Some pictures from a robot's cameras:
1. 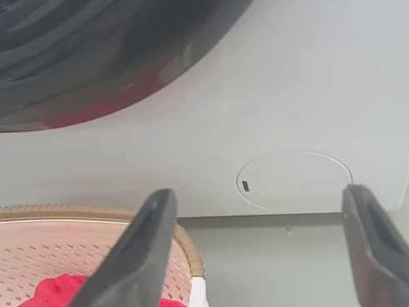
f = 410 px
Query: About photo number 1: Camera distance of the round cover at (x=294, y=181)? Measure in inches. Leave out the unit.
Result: 14.9
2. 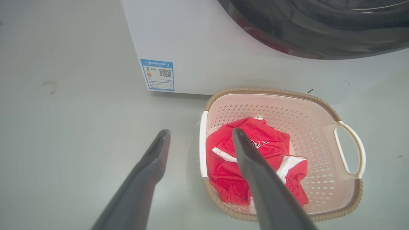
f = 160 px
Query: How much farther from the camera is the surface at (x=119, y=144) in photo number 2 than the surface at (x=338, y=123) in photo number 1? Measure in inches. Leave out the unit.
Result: 3.5
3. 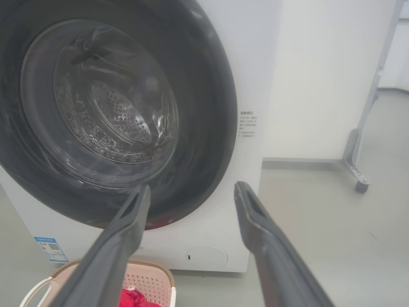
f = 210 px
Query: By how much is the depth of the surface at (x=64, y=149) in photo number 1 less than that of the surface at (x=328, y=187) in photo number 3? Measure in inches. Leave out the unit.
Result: 20.8
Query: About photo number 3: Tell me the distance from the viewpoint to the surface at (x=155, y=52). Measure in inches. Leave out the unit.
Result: 11.8
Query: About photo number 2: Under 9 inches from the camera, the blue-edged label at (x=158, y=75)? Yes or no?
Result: No
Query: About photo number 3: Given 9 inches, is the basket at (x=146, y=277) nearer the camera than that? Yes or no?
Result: No
